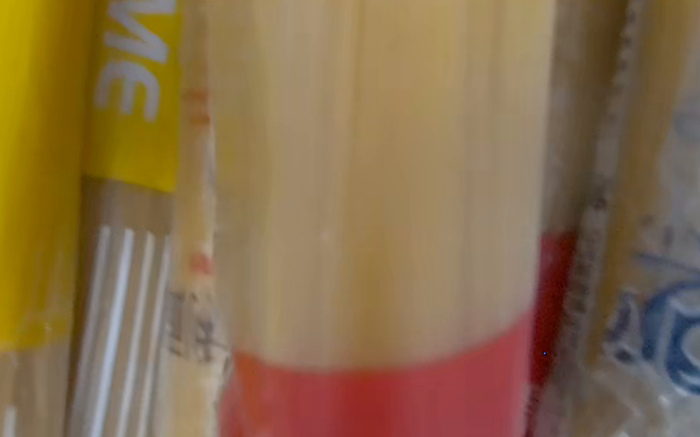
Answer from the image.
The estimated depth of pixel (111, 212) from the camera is 5 inches.
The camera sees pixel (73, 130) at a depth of 5 inches.
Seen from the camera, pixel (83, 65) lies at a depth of 5 inches.
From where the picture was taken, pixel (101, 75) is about 5 inches away.
